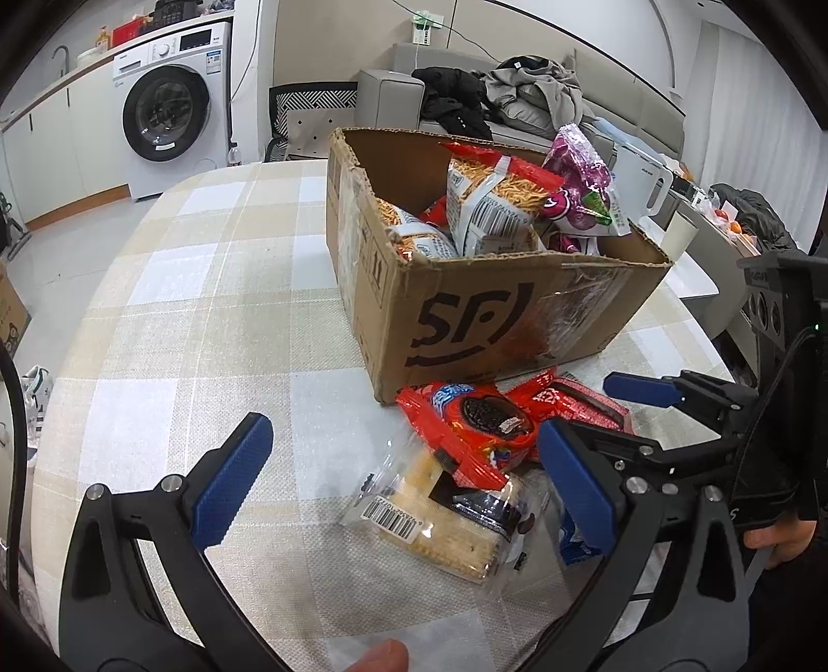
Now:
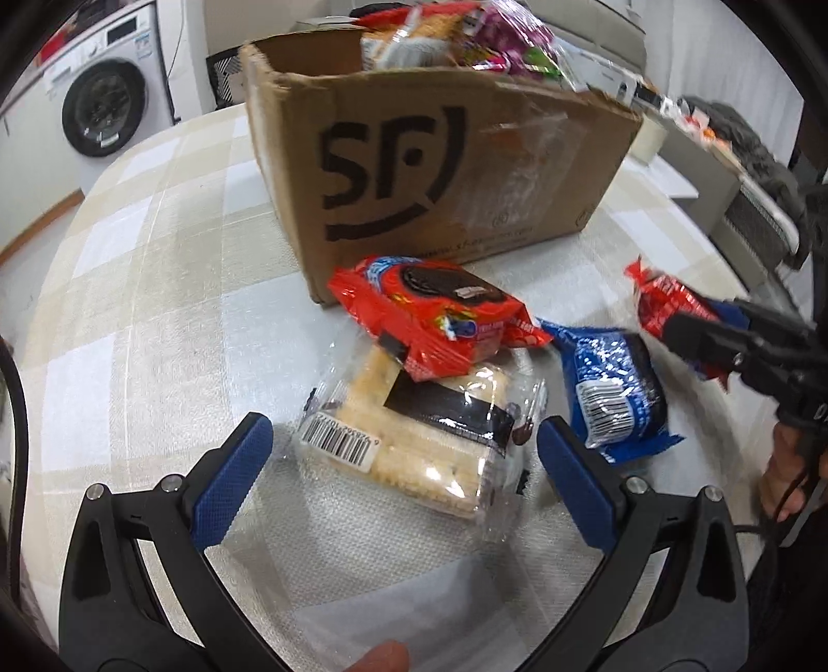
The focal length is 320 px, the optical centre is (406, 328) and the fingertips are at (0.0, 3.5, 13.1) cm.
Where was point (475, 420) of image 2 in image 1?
[493, 513]
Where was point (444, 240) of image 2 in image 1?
[490, 366]
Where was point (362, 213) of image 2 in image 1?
[437, 350]
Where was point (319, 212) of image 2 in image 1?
[406, 348]
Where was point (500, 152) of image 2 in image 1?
[550, 307]
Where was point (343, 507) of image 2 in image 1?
[380, 566]
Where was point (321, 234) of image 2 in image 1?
[401, 362]
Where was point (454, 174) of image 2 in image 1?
[511, 326]
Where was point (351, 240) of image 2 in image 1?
[423, 366]
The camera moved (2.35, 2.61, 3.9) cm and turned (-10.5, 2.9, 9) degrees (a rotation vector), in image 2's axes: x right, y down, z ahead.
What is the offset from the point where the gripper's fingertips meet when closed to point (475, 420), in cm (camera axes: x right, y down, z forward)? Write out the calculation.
Same point in image 1: (493, 513)
Lens distortion: too large to triangulate
Depth: about 11.0 cm
Right of the camera: about 2.5 cm
Down from the camera: about 3.3 cm
From the fingertips = (right, down, depth) - fingertips = (2.5, 3.3, 11.0) - (0.0, 3.5, 13.1) = (2.5, -0.2, -2.1) cm
Between the fingers? maybe
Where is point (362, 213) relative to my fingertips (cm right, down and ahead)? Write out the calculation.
Same point in image 1: (437, 350)
Lens distortion: too large to triangulate
Depth: about 12.0 cm
Right of the camera: about -1.7 cm
Down from the camera: about -4.6 cm
From the fingertips = (right, down, depth) - fingertips = (-1.7, -4.6, 12.0) - (0.0, 3.5, 13.1) = (-1.7, -8.1, -1.1) cm
Between the fingers? no
